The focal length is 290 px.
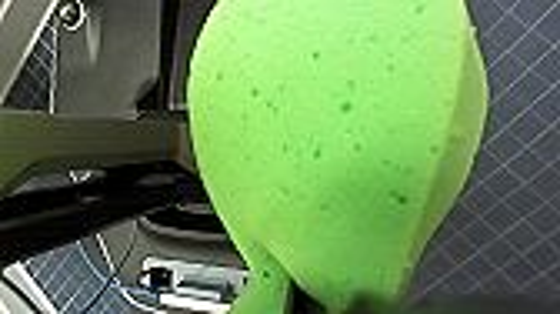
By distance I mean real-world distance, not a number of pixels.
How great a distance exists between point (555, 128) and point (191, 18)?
2.234ft

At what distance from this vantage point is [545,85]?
526 millimetres

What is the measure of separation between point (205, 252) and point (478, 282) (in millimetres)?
567

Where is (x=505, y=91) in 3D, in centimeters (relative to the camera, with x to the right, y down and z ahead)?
(43.9, -12.7, 54.4)

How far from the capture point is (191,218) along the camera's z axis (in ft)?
1.412

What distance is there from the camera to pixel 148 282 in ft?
1.463

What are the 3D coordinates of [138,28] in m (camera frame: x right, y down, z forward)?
(-0.216, -0.212, 0.469)

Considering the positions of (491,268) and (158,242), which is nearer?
(158,242)

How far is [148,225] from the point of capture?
0.422 metres

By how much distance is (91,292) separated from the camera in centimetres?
88.6

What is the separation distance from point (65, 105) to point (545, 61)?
2.836 feet

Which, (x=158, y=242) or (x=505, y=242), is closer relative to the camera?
(x=158, y=242)

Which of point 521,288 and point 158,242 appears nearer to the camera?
point 158,242

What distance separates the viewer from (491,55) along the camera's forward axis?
54.4 centimetres

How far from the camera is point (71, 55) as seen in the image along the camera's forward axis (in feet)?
1.664

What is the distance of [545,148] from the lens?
0.536 meters

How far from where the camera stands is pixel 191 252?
0.425 meters

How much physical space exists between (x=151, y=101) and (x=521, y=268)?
0.758 metres

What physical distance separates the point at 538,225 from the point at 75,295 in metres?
1.217

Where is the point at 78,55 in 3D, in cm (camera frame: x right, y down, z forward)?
(-33.7, -18.1, 50.3)

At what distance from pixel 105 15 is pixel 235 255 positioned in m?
0.449
